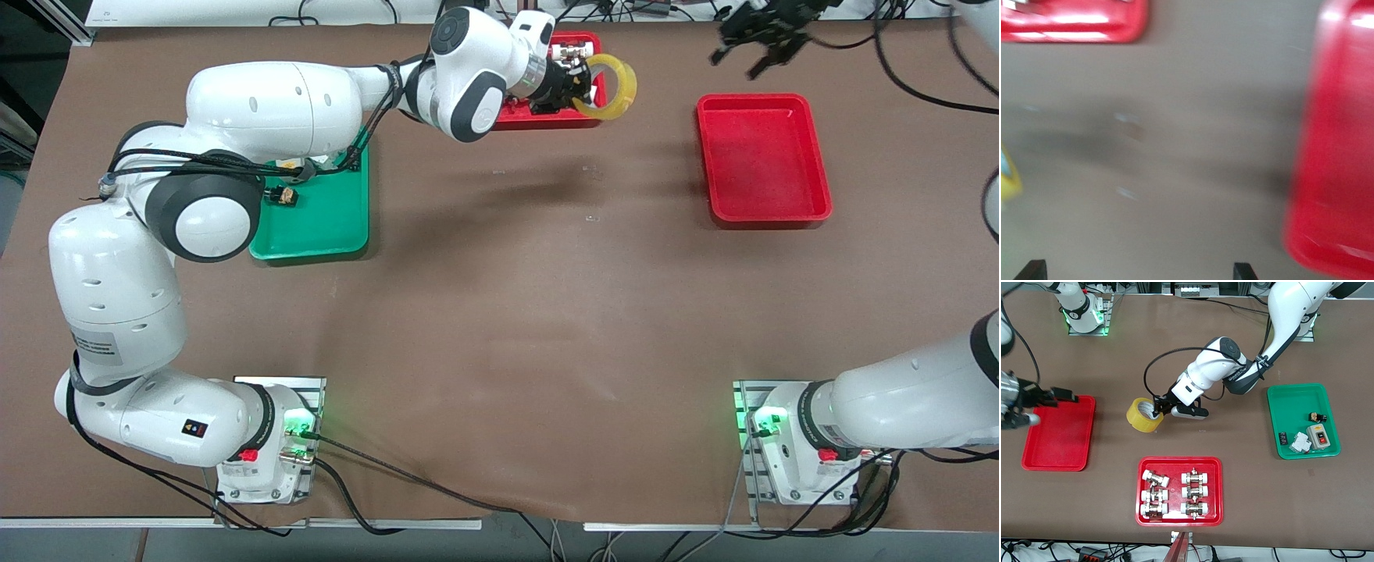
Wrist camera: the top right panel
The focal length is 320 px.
Q1. Using the camera on the wrist, should the hand be nudged up or down to point right at the tray at 1366,144? Reply in plain English.
A1. In the wrist camera frame, the gripper points at the tray at 1366,144 by going up.

Q2. Compute the distance along the gripper's forward axis from the finger tips to the tray at 1366,144. Reply in plain English.
A2. Moving straight along its axis, the tool tip reaches the level of the tray at 1366,144 after 19.9 cm.

Q3. Where's the tray at 1366,144 relative to the claw, left or right? Reply in plain English.
A3. To bring the tool in line with the tray at 1366,144, nudge it right.

